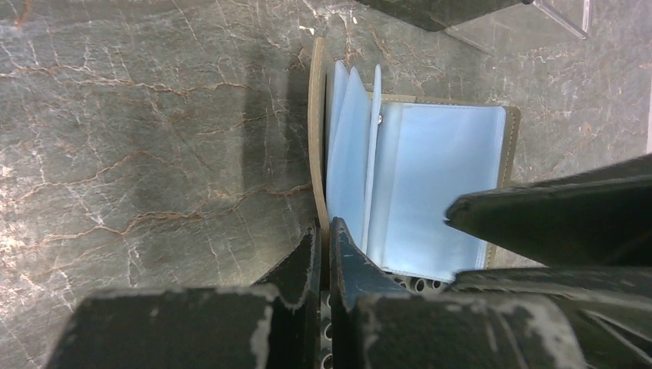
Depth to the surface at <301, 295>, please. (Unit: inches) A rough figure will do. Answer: Roughly 3 in.
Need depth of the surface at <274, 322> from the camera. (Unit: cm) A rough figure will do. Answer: Close to 3 cm.
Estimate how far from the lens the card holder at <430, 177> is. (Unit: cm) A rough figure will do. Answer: It's about 17 cm away.
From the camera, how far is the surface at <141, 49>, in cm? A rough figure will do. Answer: It's about 13 cm away.
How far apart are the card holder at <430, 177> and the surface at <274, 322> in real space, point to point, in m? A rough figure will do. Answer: They're about 0.14 m apart.
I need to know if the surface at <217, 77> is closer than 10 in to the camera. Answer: yes
